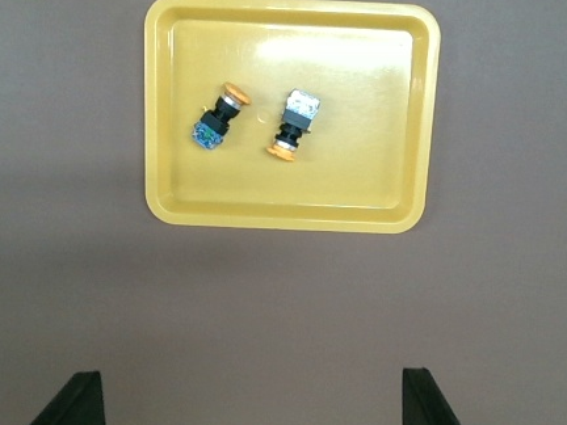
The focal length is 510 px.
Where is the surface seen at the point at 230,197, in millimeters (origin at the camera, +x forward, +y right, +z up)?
(633, -66, 19)

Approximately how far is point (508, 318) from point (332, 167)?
306 millimetres

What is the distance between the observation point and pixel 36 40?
59.2 centimetres

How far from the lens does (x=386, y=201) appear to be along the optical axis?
0.632m

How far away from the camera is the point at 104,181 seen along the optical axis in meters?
0.630

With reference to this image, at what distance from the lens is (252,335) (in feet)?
2.210

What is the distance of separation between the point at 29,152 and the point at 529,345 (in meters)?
0.687

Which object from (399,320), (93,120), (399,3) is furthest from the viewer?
(399,320)

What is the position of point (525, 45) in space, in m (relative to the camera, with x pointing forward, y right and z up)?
(0.585, 0.285, 0.197)

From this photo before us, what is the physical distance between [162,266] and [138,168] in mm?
129

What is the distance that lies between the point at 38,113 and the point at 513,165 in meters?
0.584

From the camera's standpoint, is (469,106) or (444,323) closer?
(469,106)

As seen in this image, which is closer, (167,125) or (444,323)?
(167,125)

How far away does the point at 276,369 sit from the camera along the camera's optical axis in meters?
0.685

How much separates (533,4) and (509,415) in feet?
1.744

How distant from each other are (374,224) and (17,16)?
0.489 m

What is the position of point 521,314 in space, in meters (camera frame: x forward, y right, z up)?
(0.661, 0.310, -0.132)

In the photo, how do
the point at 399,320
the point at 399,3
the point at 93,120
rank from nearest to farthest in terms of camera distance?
the point at 399,3
the point at 93,120
the point at 399,320

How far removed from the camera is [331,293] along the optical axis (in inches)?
25.93

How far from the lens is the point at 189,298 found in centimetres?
66.3

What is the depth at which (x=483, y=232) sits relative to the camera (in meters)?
0.637

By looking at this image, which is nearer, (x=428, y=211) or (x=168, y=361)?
(x=428, y=211)

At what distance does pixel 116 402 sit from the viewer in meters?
0.699
